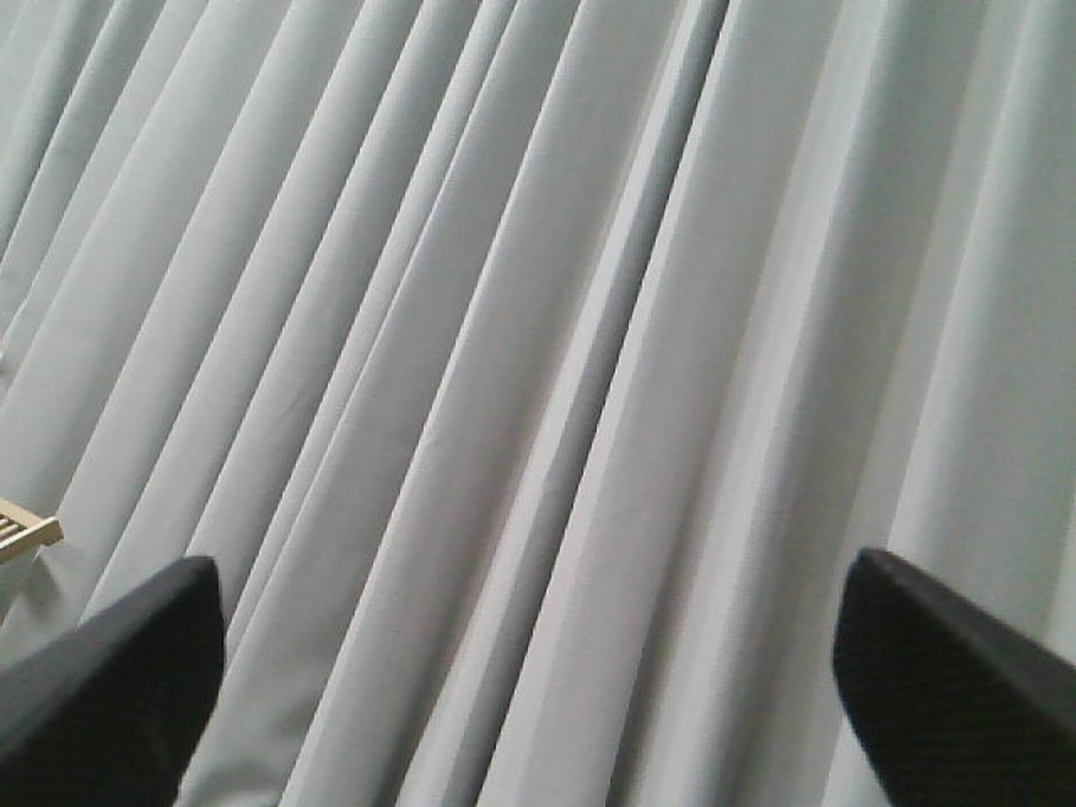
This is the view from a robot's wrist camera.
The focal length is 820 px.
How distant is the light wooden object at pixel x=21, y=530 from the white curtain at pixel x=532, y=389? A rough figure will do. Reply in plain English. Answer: Straight-line distance, the white curtain at pixel x=532, y=389 to the light wooden object at pixel x=21, y=530: 63 cm.
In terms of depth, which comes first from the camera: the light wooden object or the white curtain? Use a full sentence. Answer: Of the light wooden object and the white curtain, the shallower in depth is the white curtain.
